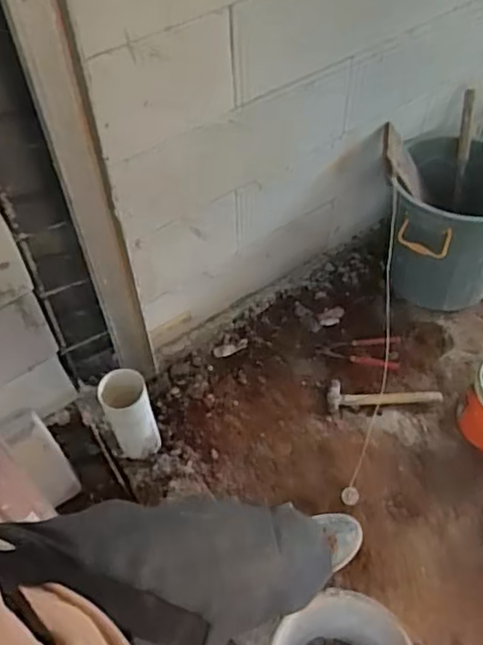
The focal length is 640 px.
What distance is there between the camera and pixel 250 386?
5.208 feet

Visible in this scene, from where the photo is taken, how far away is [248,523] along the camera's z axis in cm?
67.8

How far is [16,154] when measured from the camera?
107.0 cm

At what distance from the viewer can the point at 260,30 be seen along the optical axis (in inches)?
43.19

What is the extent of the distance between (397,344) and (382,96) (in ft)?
2.006

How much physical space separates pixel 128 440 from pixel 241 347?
39.8cm

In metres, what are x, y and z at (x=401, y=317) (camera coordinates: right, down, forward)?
(0.419, -0.014, 1.659)

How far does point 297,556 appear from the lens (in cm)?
76.4

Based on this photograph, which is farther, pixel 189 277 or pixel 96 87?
pixel 189 277

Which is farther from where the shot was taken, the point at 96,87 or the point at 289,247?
the point at 289,247

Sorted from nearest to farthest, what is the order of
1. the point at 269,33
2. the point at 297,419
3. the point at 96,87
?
1. the point at 96,87
2. the point at 269,33
3. the point at 297,419

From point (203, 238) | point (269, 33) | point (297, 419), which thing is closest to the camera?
point (269, 33)

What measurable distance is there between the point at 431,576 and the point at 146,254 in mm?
868

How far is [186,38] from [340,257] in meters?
0.907

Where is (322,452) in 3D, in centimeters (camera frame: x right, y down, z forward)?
(18.6, 29.7, 147.6)

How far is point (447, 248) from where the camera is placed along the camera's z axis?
1.455 meters

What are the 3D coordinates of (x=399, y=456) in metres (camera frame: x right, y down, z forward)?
(0.359, 0.303, 1.445)

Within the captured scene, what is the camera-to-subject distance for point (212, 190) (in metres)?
1.308

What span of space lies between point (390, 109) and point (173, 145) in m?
0.590

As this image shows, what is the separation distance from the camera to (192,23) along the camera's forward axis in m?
1.001

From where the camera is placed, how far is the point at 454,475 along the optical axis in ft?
4.617

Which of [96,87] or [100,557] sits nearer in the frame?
[100,557]

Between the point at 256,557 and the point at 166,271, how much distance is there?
830 millimetres
